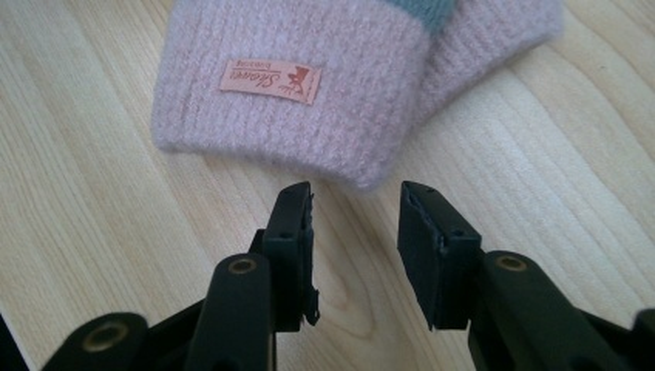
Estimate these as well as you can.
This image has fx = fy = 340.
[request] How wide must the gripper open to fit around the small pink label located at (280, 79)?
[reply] 1.0 cm
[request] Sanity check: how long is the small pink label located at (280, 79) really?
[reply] 2.8 cm
